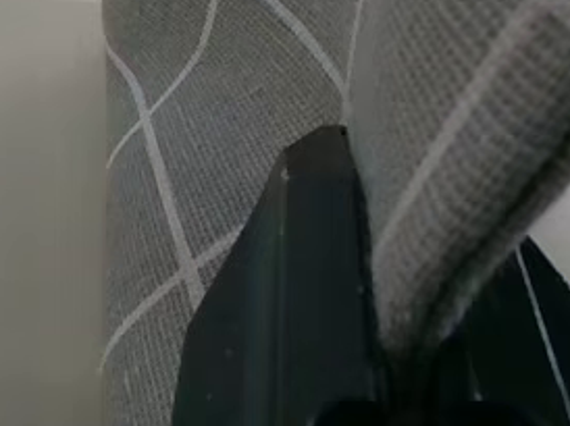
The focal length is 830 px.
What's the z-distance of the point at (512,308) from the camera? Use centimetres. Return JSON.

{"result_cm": 6.3}

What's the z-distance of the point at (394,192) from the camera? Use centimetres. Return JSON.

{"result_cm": 6.5}

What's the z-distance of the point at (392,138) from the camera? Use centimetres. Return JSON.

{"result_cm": 6.7}

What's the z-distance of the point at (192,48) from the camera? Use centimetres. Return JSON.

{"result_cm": 13.0}

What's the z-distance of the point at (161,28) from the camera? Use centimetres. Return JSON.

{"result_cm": 14.2}

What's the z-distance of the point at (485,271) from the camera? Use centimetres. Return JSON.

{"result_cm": 6.3}

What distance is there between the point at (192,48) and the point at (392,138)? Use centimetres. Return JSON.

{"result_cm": 7.1}

